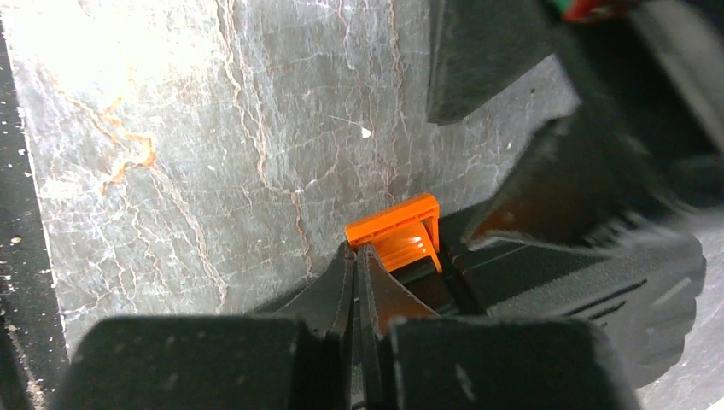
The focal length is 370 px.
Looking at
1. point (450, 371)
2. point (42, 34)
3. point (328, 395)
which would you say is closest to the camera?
point (450, 371)

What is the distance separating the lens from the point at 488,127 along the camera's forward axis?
0.562 feet

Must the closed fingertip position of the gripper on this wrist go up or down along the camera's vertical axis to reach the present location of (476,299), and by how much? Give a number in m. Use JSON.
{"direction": "down", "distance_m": 0.021}

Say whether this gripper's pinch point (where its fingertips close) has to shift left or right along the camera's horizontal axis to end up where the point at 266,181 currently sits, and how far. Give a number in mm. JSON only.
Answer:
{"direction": "left", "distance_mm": 40}

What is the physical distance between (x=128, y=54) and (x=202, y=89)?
2.5 centimetres

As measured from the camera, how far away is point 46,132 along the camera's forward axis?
13.2cm

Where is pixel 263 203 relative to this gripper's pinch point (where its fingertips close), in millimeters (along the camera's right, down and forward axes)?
(-43, -18, 18)

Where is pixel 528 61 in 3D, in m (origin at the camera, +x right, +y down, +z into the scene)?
(0.054, -0.047, 0.118)

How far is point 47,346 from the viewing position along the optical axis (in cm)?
18.6

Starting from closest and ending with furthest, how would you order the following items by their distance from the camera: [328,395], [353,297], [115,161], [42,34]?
[328,395], [353,297], [42,34], [115,161]

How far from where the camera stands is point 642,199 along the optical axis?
1.71 inches

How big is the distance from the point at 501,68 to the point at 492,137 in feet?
0.20

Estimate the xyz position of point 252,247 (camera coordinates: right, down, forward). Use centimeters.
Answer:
(-5.3, 2.0, 18.0)

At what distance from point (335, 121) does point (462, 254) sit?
0.264 feet

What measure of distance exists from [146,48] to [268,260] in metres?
0.11

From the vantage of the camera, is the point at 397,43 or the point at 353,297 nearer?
the point at 353,297

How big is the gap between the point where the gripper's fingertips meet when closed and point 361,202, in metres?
0.04

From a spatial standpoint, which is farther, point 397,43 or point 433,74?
point 397,43

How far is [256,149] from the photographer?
0.15 m

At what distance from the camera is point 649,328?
17.5 cm

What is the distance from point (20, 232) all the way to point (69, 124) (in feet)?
0.19

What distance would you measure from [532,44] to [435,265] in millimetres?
95

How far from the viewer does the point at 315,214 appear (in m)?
0.18

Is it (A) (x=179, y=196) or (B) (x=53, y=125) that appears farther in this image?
(A) (x=179, y=196)

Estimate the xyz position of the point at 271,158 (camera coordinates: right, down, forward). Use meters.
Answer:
(-0.038, -0.020, 0.156)

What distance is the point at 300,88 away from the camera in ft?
0.47

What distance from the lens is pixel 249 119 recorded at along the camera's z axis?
145 millimetres
